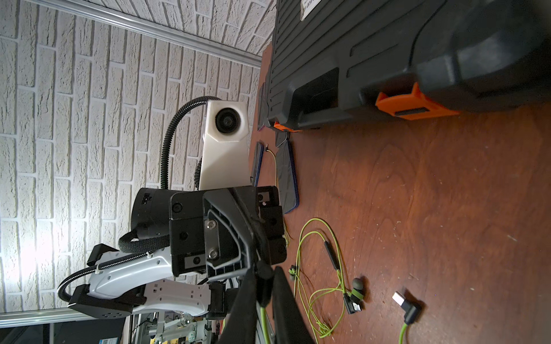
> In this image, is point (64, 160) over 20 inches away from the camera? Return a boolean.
True
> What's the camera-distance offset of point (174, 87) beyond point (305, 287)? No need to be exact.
Approximately 16 inches.
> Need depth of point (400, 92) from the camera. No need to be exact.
Approximately 5 inches.
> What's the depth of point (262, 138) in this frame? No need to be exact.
Approximately 26 inches.
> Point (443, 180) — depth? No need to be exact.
Approximately 6 inches.
